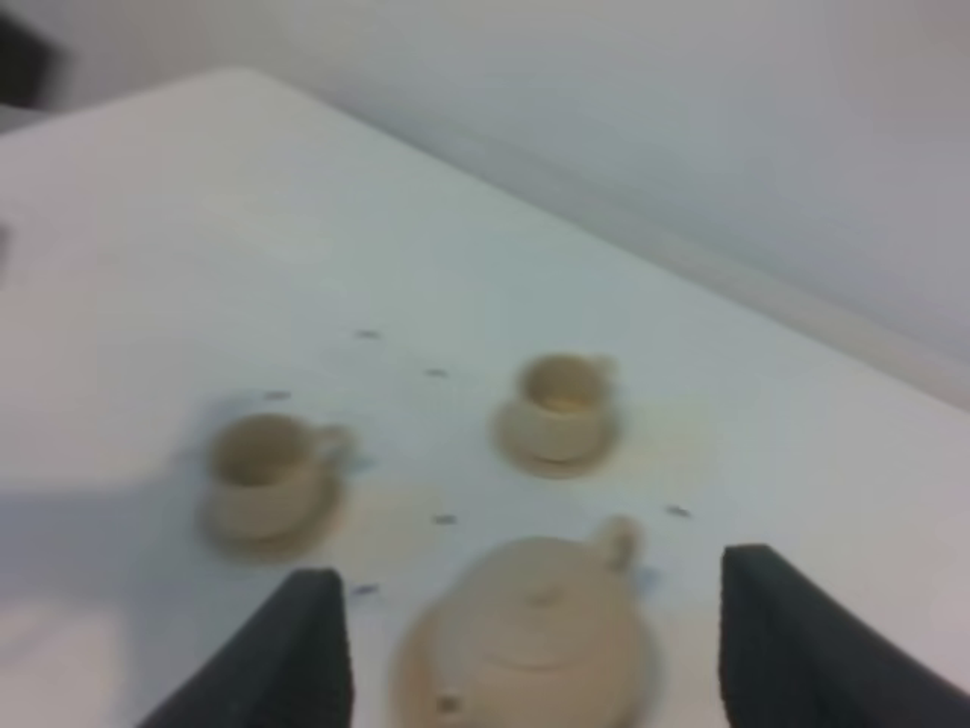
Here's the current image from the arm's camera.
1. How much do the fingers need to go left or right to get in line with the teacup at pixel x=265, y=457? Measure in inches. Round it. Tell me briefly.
Estimate: 5 inches to the left.
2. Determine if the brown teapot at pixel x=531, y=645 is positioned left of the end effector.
no
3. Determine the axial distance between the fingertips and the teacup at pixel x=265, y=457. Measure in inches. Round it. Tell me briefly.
That'd be 13 inches.
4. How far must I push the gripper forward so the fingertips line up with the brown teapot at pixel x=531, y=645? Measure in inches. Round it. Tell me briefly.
Around 7 inches to go.
